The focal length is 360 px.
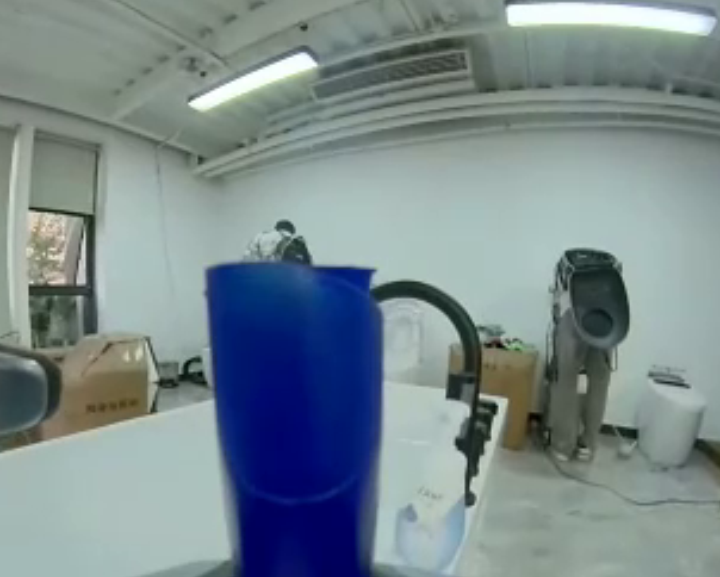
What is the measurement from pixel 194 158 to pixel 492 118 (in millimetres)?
3005

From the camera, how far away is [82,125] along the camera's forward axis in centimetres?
272.7

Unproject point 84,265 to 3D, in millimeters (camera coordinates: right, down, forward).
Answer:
(-2615, -359, 2966)

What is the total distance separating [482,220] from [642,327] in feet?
4.84

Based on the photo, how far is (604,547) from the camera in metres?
1.00

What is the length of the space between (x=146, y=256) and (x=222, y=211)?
1121 millimetres

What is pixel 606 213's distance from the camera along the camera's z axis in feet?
8.45

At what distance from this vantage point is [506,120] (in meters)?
2.86

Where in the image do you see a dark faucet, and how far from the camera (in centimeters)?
[470, 346], 43.6 centimeters

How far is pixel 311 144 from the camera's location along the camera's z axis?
3.33 metres

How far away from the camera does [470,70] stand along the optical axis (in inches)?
94.88

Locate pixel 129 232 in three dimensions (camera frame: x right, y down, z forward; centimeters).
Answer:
(-222.5, -65.6, 321.5)

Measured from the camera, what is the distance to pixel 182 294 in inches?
146.05

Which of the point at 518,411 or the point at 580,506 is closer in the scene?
the point at 580,506

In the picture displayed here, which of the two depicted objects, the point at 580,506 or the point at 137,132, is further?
the point at 137,132

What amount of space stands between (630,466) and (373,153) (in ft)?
10.47

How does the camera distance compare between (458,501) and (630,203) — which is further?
(630,203)

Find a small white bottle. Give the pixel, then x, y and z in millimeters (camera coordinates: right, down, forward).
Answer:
[427,523], at (63, 194, 258)

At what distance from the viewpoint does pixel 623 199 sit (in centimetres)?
253.0
